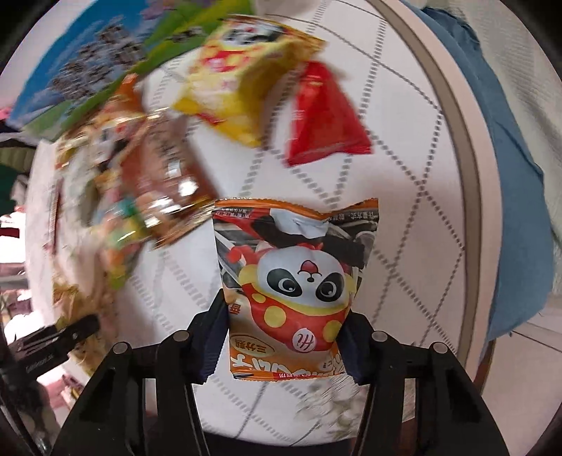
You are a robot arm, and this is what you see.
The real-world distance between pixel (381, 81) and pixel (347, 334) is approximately 15 cm.
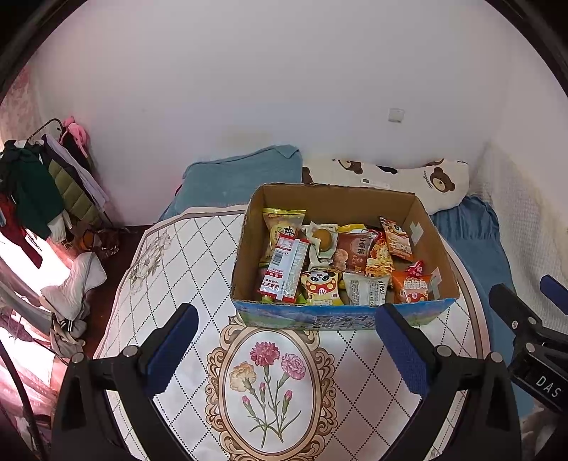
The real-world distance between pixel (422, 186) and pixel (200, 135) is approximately 126 cm.
